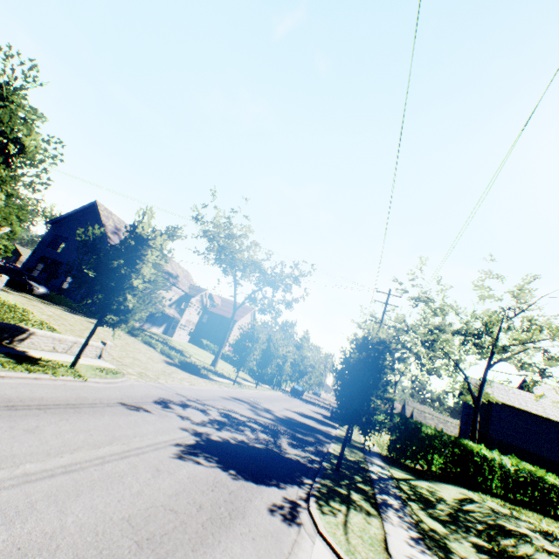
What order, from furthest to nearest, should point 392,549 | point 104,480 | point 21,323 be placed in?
point 21,323
point 392,549
point 104,480

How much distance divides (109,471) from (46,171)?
7450mm

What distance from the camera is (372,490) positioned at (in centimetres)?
1078

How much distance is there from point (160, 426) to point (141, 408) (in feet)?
5.10

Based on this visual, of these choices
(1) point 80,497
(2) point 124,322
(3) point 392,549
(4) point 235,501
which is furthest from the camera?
(2) point 124,322

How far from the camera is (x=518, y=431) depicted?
26812 millimetres

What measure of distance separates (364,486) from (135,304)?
11.7 m

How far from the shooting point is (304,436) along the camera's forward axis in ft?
54.0

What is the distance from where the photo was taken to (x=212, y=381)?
77.2 feet

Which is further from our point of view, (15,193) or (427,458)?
(427,458)

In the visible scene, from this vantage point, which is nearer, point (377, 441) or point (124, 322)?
point (124, 322)

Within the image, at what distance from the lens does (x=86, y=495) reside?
458 centimetres

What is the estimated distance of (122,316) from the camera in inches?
445

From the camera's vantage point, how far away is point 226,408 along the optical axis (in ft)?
50.9

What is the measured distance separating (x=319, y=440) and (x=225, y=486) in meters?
11.9

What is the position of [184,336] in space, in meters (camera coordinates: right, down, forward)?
(-14.91, 9.00, 43.97)

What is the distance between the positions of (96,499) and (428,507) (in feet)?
44.1

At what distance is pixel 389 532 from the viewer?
25.0 feet

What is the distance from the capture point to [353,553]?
5.86 meters

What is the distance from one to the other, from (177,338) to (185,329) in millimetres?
2423

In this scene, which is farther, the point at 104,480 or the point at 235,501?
the point at 235,501

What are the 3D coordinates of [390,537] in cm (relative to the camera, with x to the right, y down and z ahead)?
(292, 677, 733)

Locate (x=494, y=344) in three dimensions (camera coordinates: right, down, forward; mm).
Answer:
(15129, 4573, 19641)
